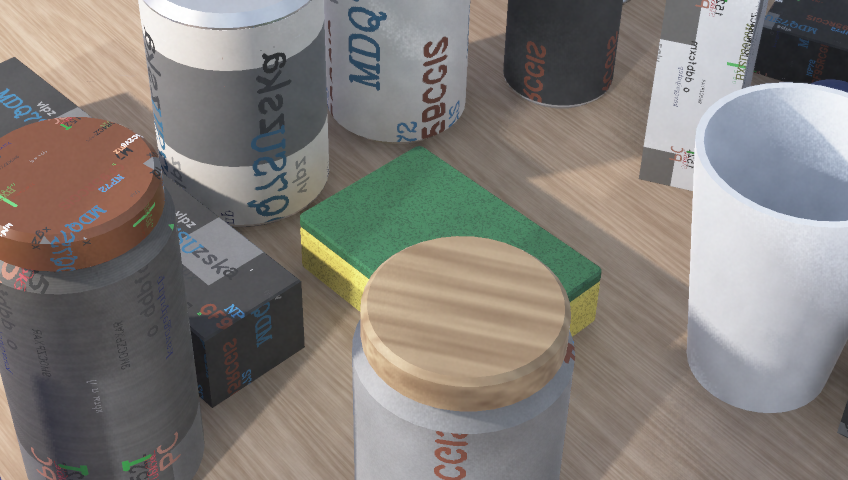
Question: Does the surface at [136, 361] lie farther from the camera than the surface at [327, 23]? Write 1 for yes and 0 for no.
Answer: 0

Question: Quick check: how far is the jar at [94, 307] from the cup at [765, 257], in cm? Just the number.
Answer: 22.3

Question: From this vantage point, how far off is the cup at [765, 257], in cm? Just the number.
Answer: 50.3

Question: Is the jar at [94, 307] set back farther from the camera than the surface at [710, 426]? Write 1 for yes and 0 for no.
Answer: 0

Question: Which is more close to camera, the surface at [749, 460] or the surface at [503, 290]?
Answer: surface at [503, 290]

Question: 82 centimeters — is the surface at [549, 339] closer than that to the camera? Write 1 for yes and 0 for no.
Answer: 1

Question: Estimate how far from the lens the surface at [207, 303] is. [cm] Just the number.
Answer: 55.0

